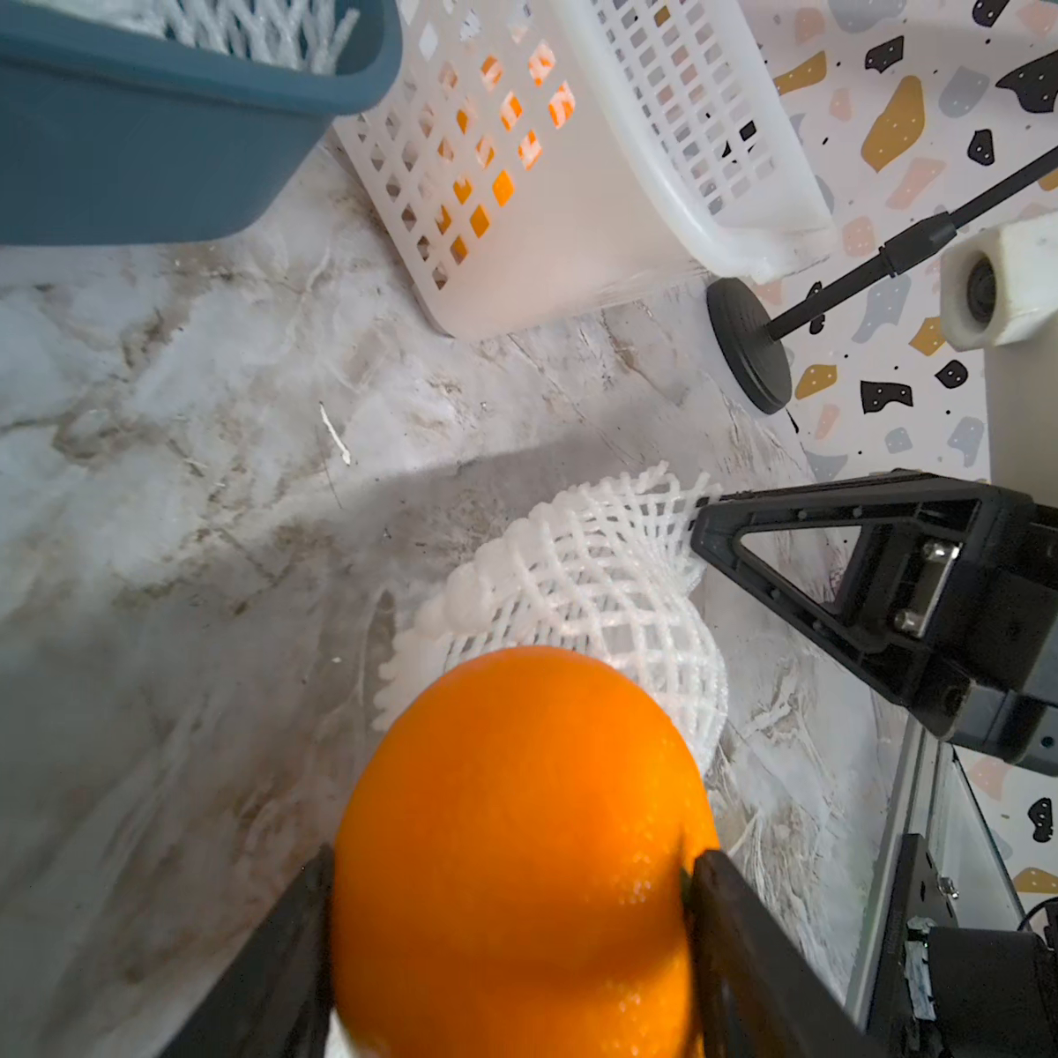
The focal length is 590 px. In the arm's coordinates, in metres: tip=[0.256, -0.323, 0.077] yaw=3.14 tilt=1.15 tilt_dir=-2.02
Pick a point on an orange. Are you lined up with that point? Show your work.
Orange: at (525, 828)
Going straight down, the gripper lands at: (507, 886)
Gap right in the image ≈ -0.014 m (measured in the arm's xy plane; from this camera angle, the point appears right of the landing spot)
Gap up in the image ≈ 0.006 m
Image right, in the arm's axes = (cos(yaw), sin(yaw)) = (cos(3.14), sin(3.14)) = (-1.000, 0.002)
Image up, in the arm's axes = (-sin(yaw), cos(yaw)) = (-0.002, -1.000)
Move = gap right · image right + gap up · image up = -0.014 · (-1.000, 0.002) + 0.006 · (-0.002, -1.000) = (0.014, -0.006) m
New position = tip + move = (0.256, -0.323) + (0.014, -0.006) = (0.270, -0.329) m
Distance to move = √(0.014² + (-0.006)²) = 0.015 m
Lined up (within 0.02 m)? 0.015 < 0.02, so yes
